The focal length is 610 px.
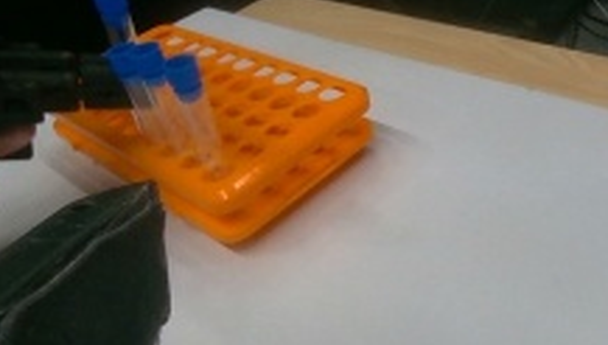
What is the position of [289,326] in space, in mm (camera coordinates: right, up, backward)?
(-6, -77, -306)

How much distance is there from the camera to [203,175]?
346 mm

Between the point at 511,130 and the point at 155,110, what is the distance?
21.8 centimetres

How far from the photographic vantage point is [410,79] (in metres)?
0.466

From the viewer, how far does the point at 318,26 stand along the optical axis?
0.630 meters

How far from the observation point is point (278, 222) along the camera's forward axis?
37.1 cm

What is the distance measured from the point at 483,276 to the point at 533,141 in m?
0.116

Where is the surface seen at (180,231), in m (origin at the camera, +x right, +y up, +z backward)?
(-0.073, -0.036, -0.388)

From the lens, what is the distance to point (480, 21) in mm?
1600

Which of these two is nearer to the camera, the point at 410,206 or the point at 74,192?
the point at 410,206

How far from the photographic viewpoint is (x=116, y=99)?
354 millimetres

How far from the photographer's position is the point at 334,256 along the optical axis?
337 mm

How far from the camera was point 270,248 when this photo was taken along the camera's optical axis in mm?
356

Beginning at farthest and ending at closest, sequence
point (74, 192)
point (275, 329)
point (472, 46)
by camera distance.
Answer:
point (472, 46), point (74, 192), point (275, 329)

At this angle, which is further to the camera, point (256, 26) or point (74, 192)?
point (256, 26)

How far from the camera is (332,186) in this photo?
386 millimetres

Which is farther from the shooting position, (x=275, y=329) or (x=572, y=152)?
(x=572, y=152)

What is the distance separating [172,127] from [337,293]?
0.125m

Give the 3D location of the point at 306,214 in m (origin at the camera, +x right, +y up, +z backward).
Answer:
(0.003, -0.025, -0.371)

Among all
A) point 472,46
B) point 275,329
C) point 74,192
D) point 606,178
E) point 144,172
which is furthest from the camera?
point 472,46

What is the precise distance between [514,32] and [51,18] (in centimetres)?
112.6

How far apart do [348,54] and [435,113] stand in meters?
0.128

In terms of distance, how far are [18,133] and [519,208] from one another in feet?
0.881
